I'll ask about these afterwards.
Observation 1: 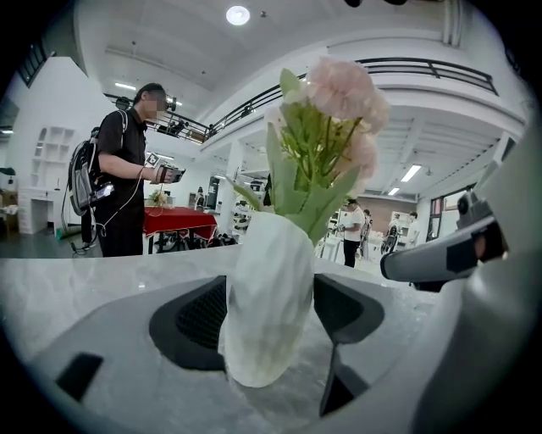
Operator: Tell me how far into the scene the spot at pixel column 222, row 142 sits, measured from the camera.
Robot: approx. 10.1 ft
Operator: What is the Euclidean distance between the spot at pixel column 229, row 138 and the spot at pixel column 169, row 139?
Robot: approx. 7.7 ft
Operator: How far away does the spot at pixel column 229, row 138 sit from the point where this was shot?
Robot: approx. 9.4 ft
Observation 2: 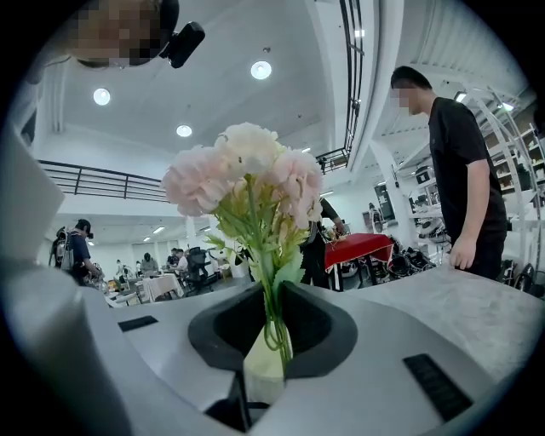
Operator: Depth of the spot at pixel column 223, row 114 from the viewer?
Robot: approx. 13.5 ft
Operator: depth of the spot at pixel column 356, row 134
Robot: approx. 7.8 ft
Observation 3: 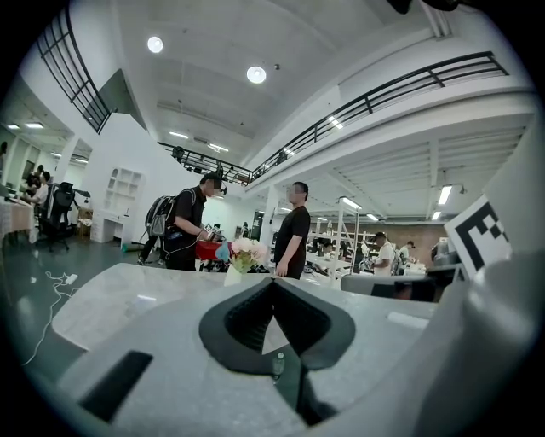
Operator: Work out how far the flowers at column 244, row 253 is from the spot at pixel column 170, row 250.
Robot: approx. 3.3 ft
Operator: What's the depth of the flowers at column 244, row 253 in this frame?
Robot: approx. 1.6 ft
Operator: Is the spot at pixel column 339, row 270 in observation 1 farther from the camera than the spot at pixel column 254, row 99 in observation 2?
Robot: no
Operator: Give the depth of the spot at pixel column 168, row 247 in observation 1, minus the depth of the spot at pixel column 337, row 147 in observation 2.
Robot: -14.0 ft
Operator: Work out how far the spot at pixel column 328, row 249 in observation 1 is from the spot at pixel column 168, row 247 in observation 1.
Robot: approx. 8.9 ft
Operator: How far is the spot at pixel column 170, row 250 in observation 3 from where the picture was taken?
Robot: approx. 3.3 ft
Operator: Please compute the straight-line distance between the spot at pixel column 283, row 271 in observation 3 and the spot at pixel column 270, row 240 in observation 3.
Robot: approx. 7.3 ft
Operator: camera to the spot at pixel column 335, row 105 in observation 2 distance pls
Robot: approx. 11.6 ft
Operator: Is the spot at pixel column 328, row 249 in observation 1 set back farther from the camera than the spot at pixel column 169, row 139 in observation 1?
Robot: no
